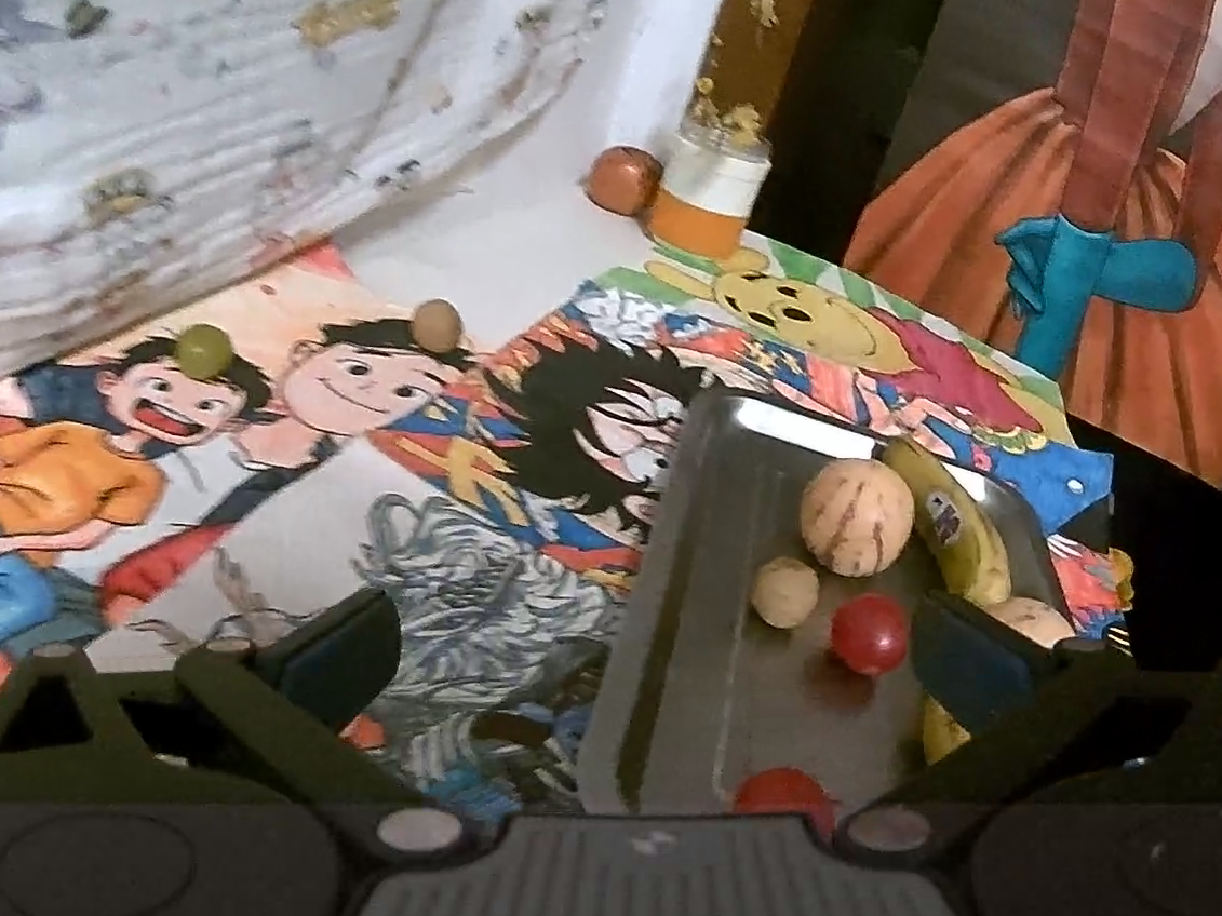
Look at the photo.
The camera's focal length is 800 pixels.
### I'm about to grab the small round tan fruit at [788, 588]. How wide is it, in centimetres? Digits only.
2.6

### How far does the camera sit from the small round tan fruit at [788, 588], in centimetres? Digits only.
30.5

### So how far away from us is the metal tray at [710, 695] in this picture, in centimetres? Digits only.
27.2

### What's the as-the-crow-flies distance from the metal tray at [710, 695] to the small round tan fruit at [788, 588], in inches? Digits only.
2.2

